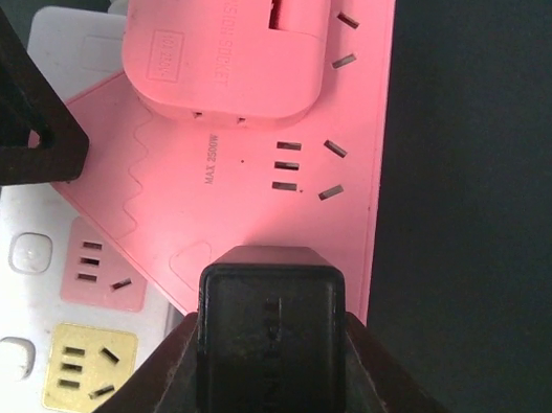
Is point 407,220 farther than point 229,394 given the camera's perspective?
Yes

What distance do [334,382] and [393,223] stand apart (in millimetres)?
118

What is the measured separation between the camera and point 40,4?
19.1 cm

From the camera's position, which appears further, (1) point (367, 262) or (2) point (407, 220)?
(2) point (407, 220)

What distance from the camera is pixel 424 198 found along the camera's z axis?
0.632 ft

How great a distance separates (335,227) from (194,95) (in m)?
0.060

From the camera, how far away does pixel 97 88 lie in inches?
5.29

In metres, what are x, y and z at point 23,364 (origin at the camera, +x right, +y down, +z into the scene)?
(-0.100, 0.063, 0.158)

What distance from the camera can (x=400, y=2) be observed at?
0.641ft

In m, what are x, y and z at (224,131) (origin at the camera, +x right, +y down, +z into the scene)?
(-0.017, -0.025, 0.134)

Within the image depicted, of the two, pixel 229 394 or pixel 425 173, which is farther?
pixel 425 173

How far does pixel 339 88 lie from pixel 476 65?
0.328 feet

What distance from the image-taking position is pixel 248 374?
8.4 centimetres

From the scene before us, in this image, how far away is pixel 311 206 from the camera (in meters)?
0.134

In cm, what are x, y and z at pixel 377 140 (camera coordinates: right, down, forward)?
(3.3, -2.2, 13.6)

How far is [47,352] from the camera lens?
6.25 inches

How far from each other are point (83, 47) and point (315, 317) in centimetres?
13.7

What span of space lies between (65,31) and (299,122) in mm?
102

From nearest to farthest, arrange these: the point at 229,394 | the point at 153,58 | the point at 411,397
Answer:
the point at 411,397
the point at 229,394
the point at 153,58

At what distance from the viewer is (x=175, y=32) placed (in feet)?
0.379

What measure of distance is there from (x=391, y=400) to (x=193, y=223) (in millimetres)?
87

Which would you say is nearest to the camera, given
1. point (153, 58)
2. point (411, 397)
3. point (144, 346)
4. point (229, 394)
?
point (411, 397)

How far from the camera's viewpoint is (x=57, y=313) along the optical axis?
0.159 metres
